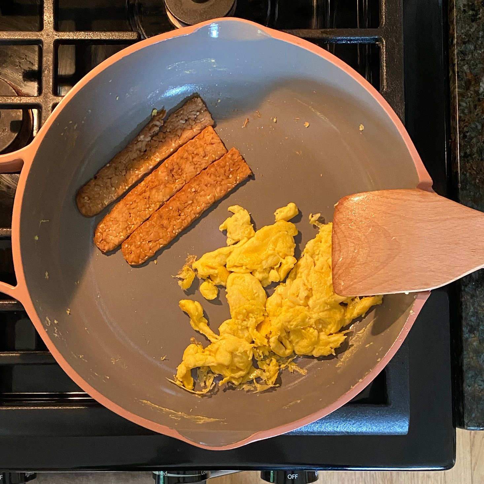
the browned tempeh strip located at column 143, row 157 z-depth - 439 millimetres
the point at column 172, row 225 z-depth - 435 millimetres
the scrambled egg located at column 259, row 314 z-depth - 431 millimetres
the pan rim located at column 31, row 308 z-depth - 384 millimetres
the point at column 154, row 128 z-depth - 441 millimetres
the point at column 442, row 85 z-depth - 408 millimetres
